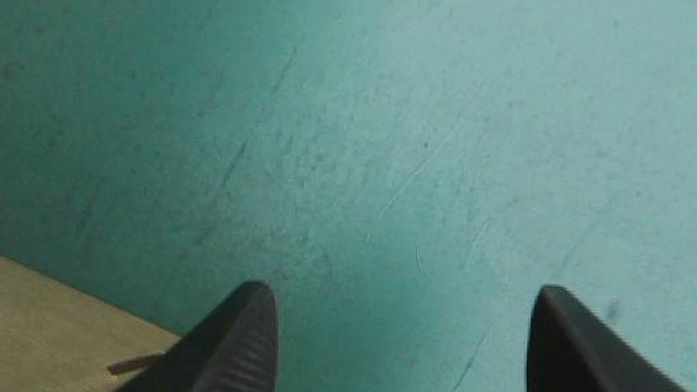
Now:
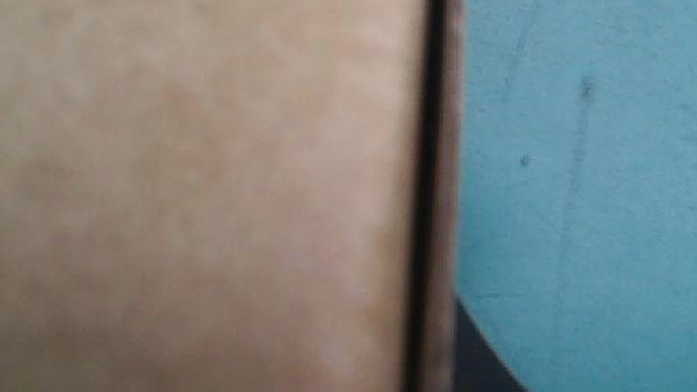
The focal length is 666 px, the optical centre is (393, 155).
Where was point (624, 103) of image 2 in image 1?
[638, 333]
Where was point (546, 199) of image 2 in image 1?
out of view
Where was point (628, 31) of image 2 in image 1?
[653, 274]
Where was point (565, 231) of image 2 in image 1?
out of view
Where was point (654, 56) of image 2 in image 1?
[670, 300]
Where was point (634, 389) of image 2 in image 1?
out of view
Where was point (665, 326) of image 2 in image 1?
out of view
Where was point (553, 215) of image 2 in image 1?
out of view
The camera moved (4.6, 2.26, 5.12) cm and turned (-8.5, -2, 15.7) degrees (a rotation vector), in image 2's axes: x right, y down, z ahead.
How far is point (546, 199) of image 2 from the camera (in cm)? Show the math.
In image 1: out of view, so can't triangulate
Depth by eye ≈ 26.8 cm
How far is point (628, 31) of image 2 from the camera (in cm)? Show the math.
In image 1: (653, 274)
Lens distortion: small
Corrected for the turn = (653, 274) rotated by (8.5, 2, -15.7) degrees = (687, 98)
Parallax in y = 98 - 31 = 67 px
Pixels from centre = 98 - 155 = -57 px
Depth = (focal length · move down - pixels from centre · move ahead) / parallax = (666 · 2.26 - (-57) · 5.12) / 67 = (1505.16 - (-291.84)) / 67 = 1797 / 67 = 26.8 cm
